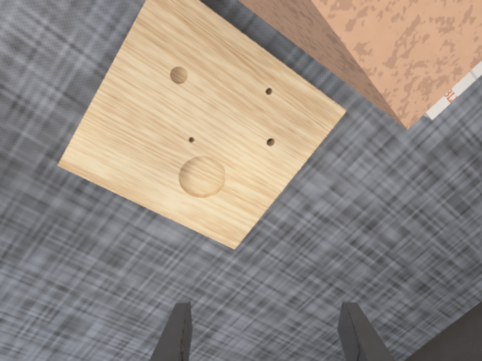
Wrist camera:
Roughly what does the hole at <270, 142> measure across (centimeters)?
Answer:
About 0.7 centimeters.
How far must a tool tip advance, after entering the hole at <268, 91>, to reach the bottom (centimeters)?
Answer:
About 0.8 centimeters.
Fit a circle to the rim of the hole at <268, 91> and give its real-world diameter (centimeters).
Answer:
About 0.5 centimeters.
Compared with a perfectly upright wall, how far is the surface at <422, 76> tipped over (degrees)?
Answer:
About 70°.
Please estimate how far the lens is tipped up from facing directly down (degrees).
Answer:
About 29°.
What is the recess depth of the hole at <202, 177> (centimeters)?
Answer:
About 0.6 centimeters.
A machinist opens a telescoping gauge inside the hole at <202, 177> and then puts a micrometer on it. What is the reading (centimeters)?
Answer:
About 3.8 centimeters.
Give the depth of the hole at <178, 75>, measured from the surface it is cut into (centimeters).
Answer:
About 0.5 centimeters.
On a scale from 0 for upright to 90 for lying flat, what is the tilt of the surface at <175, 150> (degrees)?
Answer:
About 90°.
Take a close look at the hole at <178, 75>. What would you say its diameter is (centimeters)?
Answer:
About 1.2 centimeters.
